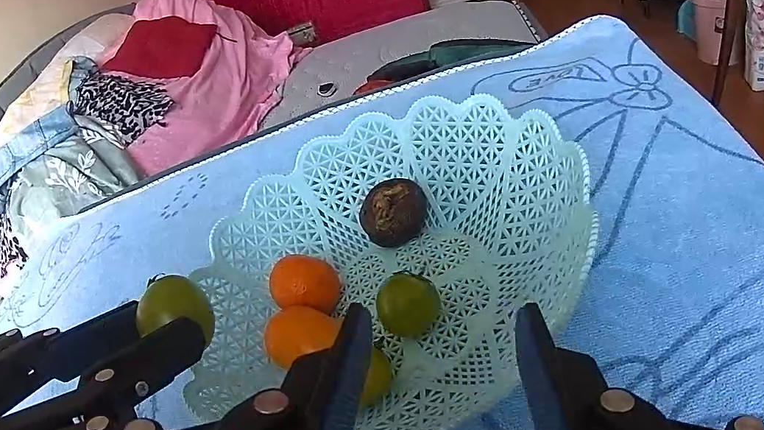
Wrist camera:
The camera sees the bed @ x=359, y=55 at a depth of 72.2 inches.
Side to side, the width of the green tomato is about 1.2 inches.
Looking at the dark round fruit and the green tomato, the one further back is the dark round fruit.
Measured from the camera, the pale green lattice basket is 10.6 inches away.
